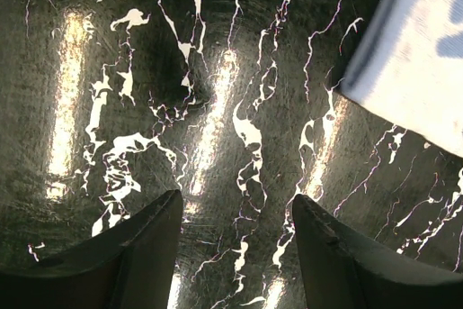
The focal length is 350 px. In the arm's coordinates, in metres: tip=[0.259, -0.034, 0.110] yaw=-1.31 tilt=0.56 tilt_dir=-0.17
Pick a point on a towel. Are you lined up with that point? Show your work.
Towel: pixel (440, 63)
Going straight down, the gripper lands at: (201, 133)
Offset right in the picture ≈ 0.173 m
Offset up in the picture ≈ 0.047 m
Picture right, in the arm's axes = (cos(yaw), sin(yaw)) = (cos(-1.31), sin(-1.31)) = (0.258, -0.966)
Picture up, in the arm's axes = (-sin(yaw), cos(yaw)) = (0.966, 0.258)
Move = offset right * picture right + offset up * picture up = 0.173 * (0.258, -0.966) + 0.047 * (0.966, 0.258) = (0.090, -0.155) m
New position = tip + move = (0.259, -0.034) + (0.090, -0.155) = (0.349, -0.189) m
Length of the move = sqrt(0.090^2 + (-0.155)^2) = 0.179 m
Lined up (within 0.02 m)? 0.179 >= 0.02, so no
